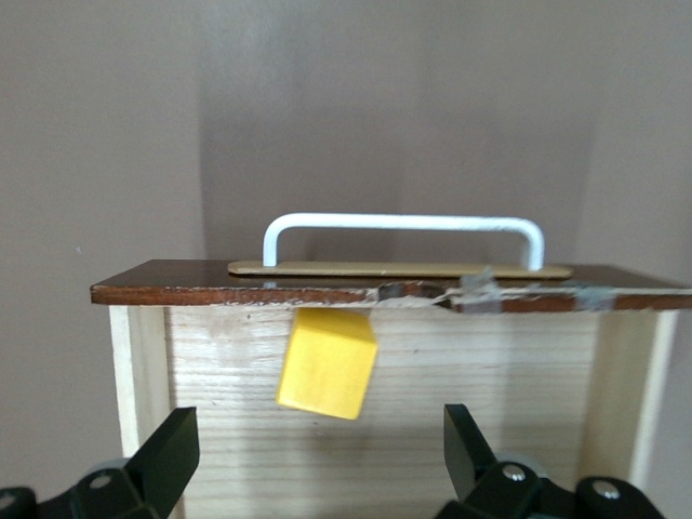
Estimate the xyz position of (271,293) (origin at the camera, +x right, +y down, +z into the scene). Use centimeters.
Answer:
(-3.8, 1.6, 20.6)

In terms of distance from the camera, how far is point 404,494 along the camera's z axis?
317 mm

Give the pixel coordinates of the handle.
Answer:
(402, 224)

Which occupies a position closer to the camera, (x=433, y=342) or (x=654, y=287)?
(x=654, y=287)

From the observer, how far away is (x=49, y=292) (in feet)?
1.238

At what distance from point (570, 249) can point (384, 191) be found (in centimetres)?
19.4

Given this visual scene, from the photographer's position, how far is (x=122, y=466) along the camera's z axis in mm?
117

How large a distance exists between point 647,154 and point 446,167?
192 mm

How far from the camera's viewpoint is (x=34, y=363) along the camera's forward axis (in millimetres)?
391

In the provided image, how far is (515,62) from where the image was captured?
356 millimetres

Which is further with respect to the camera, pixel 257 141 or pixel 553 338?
pixel 257 141

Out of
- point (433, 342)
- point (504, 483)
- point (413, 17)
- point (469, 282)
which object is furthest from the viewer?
point (413, 17)

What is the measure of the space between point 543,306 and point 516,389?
11.3cm

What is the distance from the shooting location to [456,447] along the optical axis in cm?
13.1

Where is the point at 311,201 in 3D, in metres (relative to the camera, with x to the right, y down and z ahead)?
(-0.033, -0.053, 0.375)

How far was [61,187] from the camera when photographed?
35.4 centimetres

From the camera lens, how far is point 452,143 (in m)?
0.371

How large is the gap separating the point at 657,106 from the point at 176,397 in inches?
18.52
